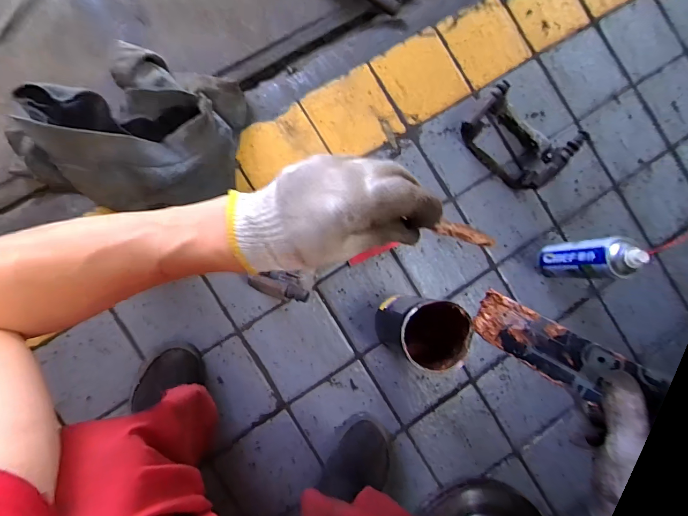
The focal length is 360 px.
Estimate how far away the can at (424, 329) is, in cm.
57.9
